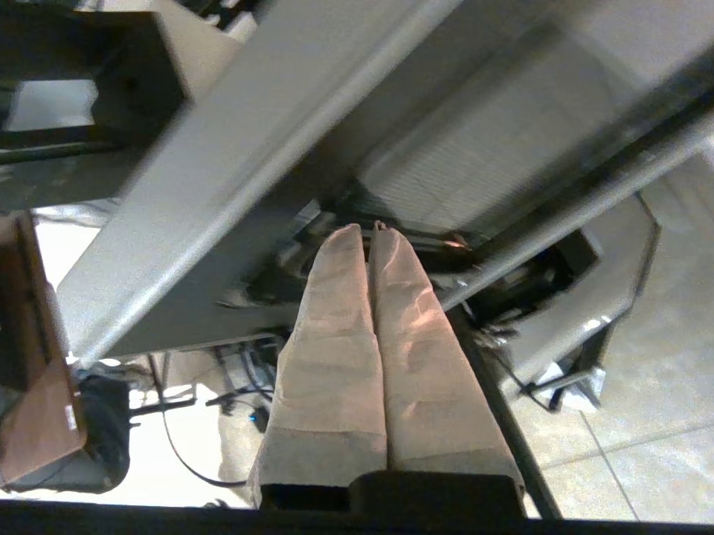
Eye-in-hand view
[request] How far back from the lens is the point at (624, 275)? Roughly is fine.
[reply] 802 millimetres
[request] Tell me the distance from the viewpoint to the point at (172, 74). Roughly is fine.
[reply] 216 millimetres
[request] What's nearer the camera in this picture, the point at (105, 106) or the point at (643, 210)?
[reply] The point at (105, 106)
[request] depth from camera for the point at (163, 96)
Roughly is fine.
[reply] 215 millimetres
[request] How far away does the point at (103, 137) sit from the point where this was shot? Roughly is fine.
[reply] 195 millimetres
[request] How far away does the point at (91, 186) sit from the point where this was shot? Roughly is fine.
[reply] 210 millimetres
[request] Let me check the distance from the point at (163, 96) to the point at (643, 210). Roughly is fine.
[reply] 800 millimetres
